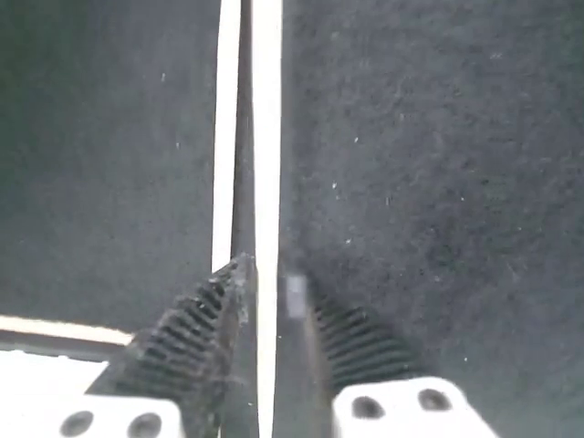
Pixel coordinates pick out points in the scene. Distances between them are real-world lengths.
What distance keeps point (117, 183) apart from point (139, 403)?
0.263 feet

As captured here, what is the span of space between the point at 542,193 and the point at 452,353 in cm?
7.4

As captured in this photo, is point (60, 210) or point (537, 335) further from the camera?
point (537, 335)

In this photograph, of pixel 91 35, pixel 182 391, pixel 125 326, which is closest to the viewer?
pixel 182 391

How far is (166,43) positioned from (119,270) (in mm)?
78

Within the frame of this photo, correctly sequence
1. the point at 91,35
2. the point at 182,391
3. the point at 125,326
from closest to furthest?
the point at 182,391
the point at 91,35
the point at 125,326

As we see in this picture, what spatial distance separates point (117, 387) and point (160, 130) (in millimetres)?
77

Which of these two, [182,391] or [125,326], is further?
[125,326]

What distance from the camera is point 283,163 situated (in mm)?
138

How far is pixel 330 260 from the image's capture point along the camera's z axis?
153 mm

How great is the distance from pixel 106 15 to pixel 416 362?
122 mm

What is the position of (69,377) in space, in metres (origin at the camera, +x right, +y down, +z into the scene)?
(-0.078, 0.059, 0.149)

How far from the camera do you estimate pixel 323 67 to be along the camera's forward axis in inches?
5.06

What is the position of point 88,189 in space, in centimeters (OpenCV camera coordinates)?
(-6.4, -0.8, 13.5)

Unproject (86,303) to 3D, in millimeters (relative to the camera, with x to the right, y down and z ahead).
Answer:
(-72, 32, 150)

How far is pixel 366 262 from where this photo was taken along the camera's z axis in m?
0.15

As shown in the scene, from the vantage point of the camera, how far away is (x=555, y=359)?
0.592ft

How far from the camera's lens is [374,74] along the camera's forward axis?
0.428ft

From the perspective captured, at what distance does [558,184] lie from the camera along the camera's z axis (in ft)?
0.49

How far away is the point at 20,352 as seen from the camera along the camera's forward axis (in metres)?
0.15

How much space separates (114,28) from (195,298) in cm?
8.0

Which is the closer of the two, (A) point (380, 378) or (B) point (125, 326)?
(A) point (380, 378)

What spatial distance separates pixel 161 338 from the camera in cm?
9.5
